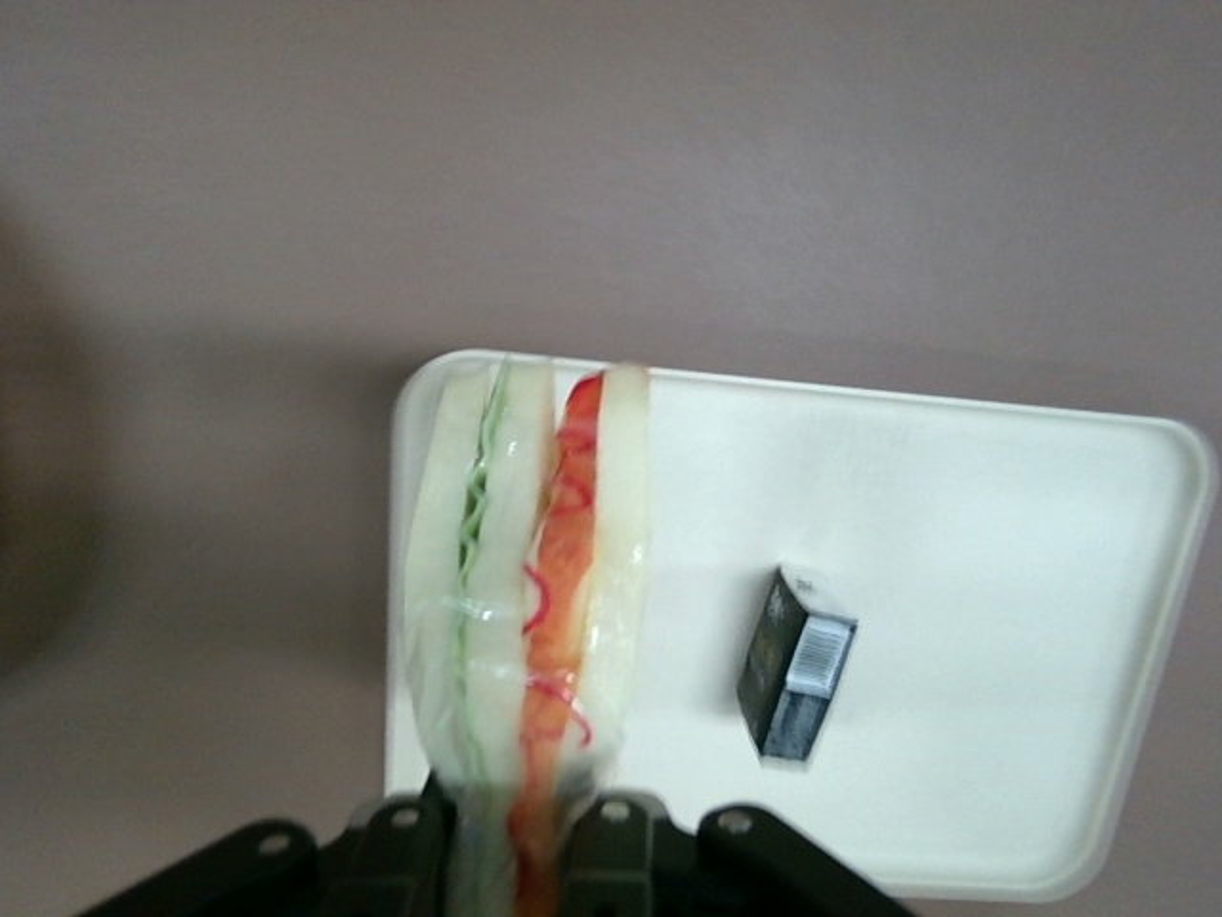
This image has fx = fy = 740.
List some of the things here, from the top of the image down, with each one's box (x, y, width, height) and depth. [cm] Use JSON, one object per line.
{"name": "white tray", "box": [386, 352, 830, 548], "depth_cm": 36.5}
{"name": "small black box", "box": [737, 565, 120, 195], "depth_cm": 30.6}

